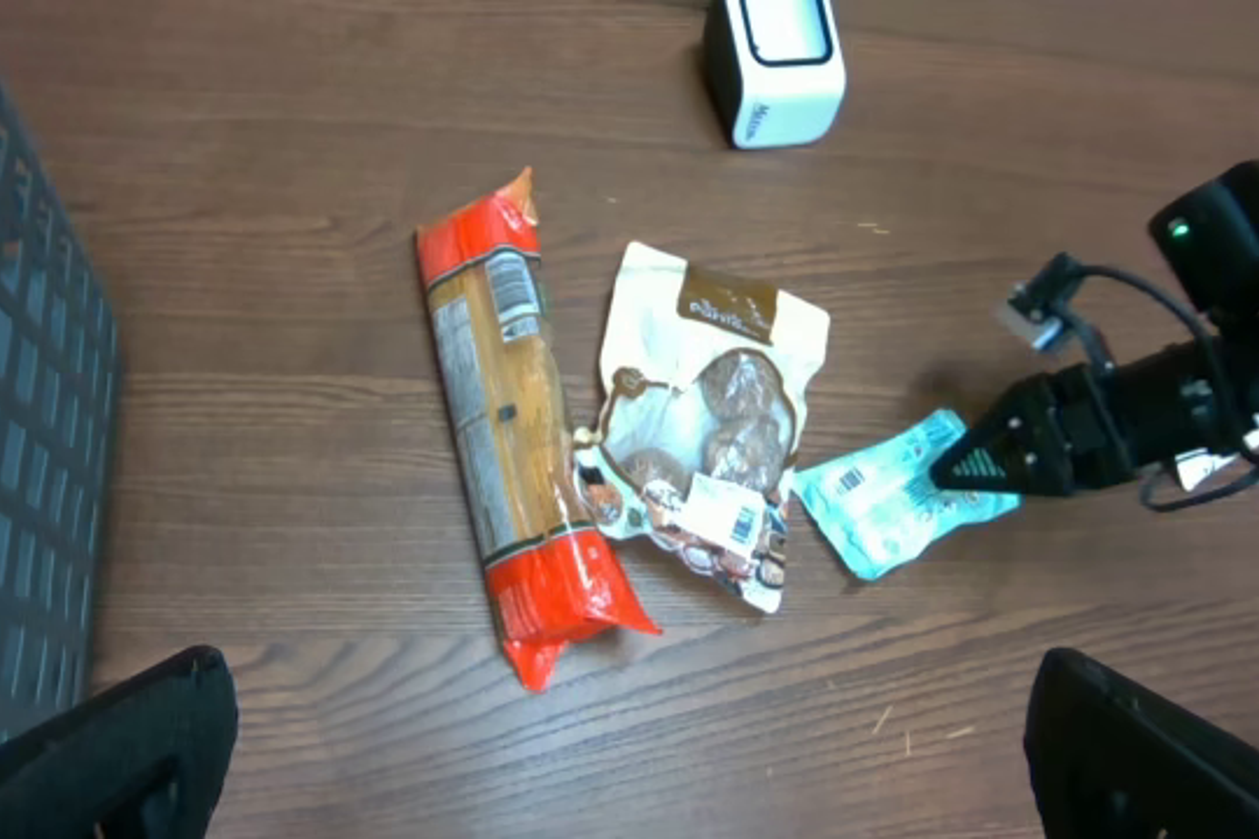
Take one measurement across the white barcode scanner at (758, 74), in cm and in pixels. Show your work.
Physical size ≈ 10.7 cm
Opposite edges: (707, 74), (845, 74)
Apparent size = 845 - 707 = 138 px
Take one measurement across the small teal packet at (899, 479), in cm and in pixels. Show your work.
Physical size ≈ 6.8 cm
Opposite edges: (881, 443), (931, 541)
Apparent size = √((931 - 881)² + (541 - 443)²) = 110 px
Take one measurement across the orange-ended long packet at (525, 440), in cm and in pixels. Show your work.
Physical size ≈ 26.9 cm
Opposite edges: (461, 210), (581, 639)
Apparent size = √((581 - 461)² + (639 - 210)²) = 445 px
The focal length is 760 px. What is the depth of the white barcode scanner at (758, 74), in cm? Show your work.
Depth = focal length · physical size / apparent size = 760 · 10.7 / 138 = 58.9 cm
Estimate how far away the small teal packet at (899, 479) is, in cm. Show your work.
Depth = focal length · physical size / apparent size = 760 · 6.8 / 110 = 47.0 cm
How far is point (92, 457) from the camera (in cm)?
37.0
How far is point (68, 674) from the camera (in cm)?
32.9
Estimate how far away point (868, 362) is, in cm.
54.7
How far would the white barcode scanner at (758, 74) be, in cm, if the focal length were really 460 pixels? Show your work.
Depth = focal length · physical size / apparent size = 460 · 10.7 / 138 = 35.7 cm
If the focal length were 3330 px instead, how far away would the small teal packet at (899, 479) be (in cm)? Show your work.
Depth = focal length · physical size / apparent size = 3330 · 6.8 / 110 = 205.9 cm
